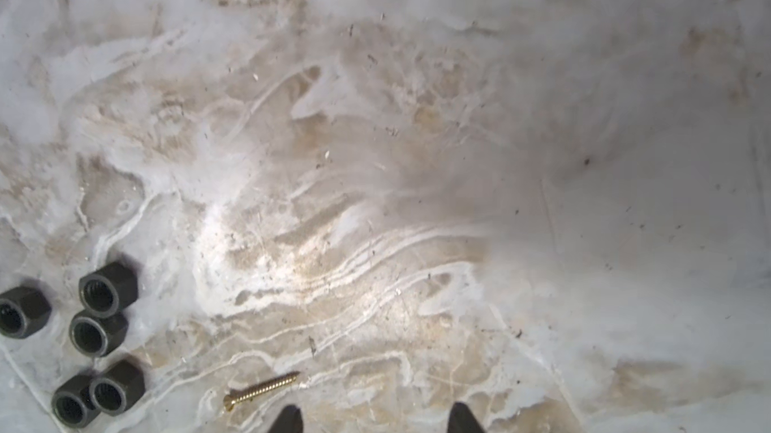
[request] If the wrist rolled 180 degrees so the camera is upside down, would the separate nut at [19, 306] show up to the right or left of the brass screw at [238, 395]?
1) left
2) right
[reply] 2
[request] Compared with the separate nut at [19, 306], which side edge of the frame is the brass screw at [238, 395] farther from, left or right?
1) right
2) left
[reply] 2
